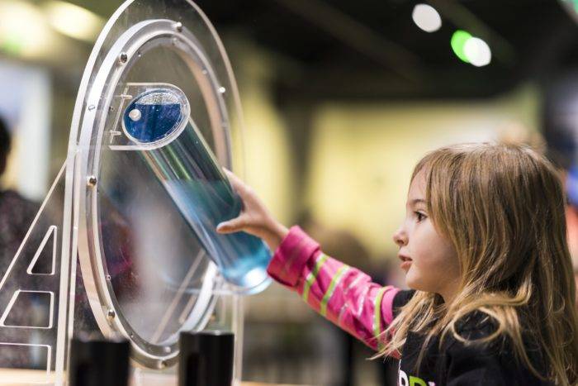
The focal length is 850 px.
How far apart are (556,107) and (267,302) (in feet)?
6.55

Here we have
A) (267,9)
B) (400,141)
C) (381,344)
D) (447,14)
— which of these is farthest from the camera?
(400,141)

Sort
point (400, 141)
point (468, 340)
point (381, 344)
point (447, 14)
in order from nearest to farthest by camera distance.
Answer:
point (468, 340) → point (381, 344) → point (447, 14) → point (400, 141)

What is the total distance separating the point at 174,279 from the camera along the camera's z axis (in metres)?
1.12

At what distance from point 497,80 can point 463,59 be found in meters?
0.27

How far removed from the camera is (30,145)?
1.07 meters

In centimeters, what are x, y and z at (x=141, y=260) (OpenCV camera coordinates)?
(-18, 8, 102)

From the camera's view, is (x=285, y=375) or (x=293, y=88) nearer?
(x=285, y=375)

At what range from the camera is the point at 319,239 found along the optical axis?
3684 millimetres

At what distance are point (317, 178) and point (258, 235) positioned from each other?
4.56 metres

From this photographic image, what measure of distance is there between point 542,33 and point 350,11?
3.72 feet

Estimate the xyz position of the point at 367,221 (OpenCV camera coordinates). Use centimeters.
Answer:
(52, 19, 564)

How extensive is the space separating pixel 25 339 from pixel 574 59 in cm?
442

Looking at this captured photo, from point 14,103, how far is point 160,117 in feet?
0.82

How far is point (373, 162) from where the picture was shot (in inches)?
223

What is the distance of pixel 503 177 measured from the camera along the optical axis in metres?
0.97

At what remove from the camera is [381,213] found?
5617 millimetres

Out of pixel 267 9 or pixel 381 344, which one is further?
pixel 267 9

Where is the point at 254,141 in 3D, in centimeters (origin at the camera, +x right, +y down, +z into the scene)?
(-21, -31, 523)

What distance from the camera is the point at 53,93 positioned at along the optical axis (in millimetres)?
1481

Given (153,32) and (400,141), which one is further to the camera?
(400,141)

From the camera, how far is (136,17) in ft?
3.16

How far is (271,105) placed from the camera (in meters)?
5.61
